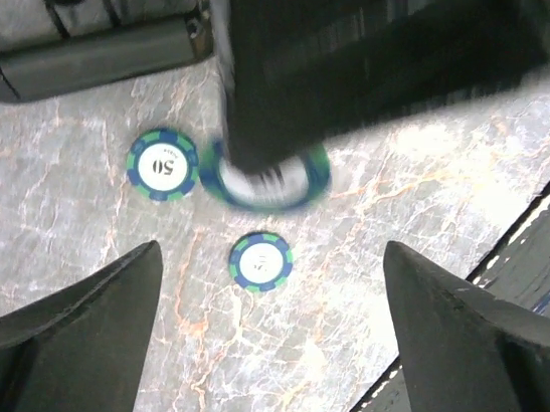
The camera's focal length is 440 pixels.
- From the camera, how far is the spot at pixel [521, 211]?
[A] 18.8 cm [B] 29.4 cm
- B
- From the camera, how far is the spot at pixel [149, 116]?
[A] 15.1 cm [B] 37.6 cm [C] 23.9 cm
- C
- From the camera, how far is the spot at pixel [81, 241]?
[A] 14.5 cm [B] 25.5 cm
- B
- From the camera, how far is the spot at pixel [108, 337]?
[A] 4.7 cm [B] 10.1 cm [C] 6.9 cm [D] 3.2 cm
- B
- From the camera, how far is the spot at pixel [302, 272]?
[A] 28.4 cm [B] 13.7 cm [C] 59.0 cm
- A
- From the camera, how far is the spot at pixel [165, 91]?
[A] 65.6 cm [B] 39.3 cm [C] 23.6 cm
- C
